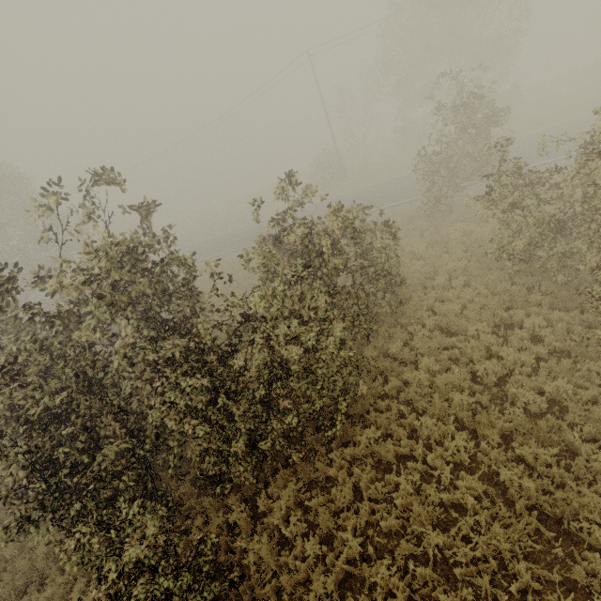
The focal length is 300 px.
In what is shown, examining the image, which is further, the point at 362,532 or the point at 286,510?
the point at 286,510

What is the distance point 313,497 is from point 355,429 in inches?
70.4

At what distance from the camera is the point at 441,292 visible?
1109 centimetres

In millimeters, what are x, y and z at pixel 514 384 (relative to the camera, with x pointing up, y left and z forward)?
(-1861, -4729, 6652)

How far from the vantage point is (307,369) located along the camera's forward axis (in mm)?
7301

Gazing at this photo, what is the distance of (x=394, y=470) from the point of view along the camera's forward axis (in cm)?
646

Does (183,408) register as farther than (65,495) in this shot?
No

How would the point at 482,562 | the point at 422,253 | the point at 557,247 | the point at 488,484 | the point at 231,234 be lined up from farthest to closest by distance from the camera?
the point at 231,234, the point at 422,253, the point at 557,247, the point at 488,484, the point at 482,562

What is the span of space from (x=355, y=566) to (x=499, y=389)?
4978 millimetres

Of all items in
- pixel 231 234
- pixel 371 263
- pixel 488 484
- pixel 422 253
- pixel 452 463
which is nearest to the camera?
pixel 488 484

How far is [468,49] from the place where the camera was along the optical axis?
24547 millimetres

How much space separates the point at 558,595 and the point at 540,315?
21.1 ft

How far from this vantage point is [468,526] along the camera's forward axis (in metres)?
5.20

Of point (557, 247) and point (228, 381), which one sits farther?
point (557, 247)

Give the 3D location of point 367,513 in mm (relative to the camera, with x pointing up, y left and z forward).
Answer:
(-4194, -1324, 5926)

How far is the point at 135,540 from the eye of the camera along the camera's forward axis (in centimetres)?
482

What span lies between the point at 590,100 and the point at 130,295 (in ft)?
107

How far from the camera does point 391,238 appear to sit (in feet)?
31.8

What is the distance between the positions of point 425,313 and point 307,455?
5.96m
